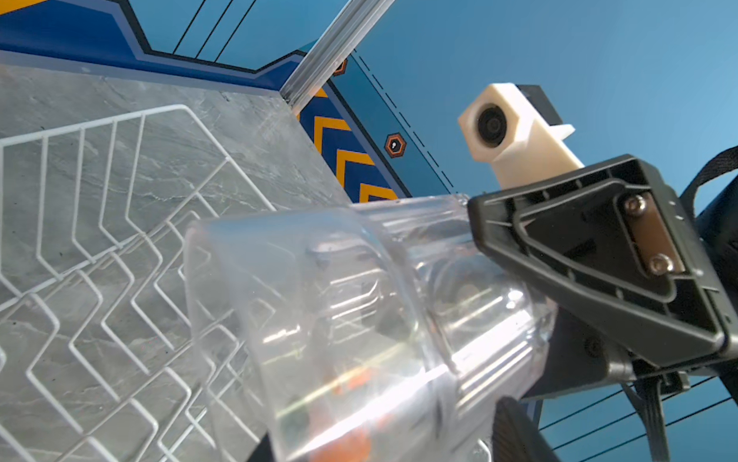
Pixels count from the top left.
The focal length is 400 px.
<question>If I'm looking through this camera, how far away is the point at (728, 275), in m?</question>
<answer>0.169 m</answer>
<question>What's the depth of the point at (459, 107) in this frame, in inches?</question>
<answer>26.5 in</answer>
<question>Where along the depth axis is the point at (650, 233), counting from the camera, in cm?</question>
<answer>12.7 cm</answer>
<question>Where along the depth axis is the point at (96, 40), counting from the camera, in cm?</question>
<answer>49.5 cm</answer>
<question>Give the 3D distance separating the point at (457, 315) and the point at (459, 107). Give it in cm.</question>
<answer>63.3 cm</answer>
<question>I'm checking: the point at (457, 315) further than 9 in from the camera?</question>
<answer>nope</answer>
